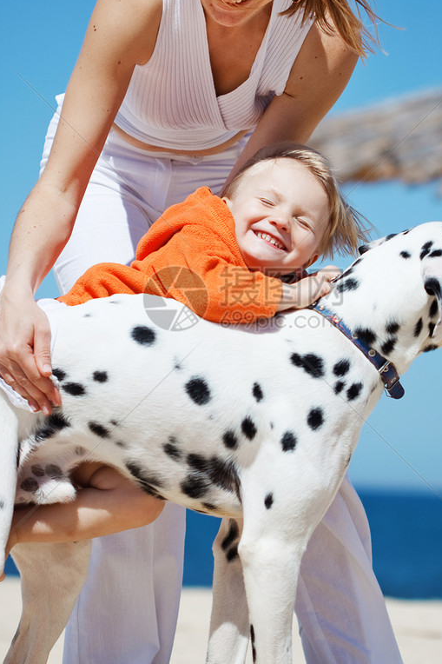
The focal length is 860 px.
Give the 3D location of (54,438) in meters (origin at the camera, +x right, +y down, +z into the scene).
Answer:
(-0.48, 0.31, 2.51)

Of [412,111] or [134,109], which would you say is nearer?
[134,109]

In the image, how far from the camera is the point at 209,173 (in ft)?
10.6

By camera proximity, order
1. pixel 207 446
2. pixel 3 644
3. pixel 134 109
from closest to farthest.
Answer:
pixel 207 446 → pixel 134 109 → pixel 3 644

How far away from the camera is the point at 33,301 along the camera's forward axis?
8.11 ft

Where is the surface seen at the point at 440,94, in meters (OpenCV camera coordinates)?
(2.37, -2.56, 9.08)

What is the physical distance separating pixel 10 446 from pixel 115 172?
117 centimetres

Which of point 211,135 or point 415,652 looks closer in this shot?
point 211,135

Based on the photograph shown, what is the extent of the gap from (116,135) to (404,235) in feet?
3.81

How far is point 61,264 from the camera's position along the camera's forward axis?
122 inches

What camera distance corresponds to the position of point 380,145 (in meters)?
8.70

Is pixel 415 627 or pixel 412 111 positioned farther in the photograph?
pixel 412 111

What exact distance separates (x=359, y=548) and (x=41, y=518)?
112cm

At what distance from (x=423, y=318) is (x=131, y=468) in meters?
0.99

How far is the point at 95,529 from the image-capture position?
103 inches

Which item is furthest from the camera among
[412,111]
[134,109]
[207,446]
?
[412,111]

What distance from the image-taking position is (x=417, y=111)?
8943mm

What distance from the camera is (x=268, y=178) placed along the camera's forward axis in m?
2.78

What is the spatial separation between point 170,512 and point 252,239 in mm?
1141

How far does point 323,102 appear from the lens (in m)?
3.22

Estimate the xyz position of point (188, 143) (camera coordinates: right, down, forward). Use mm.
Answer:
(-119, -701, 3169)

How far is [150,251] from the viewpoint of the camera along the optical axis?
9.12ft

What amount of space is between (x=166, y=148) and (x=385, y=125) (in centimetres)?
628
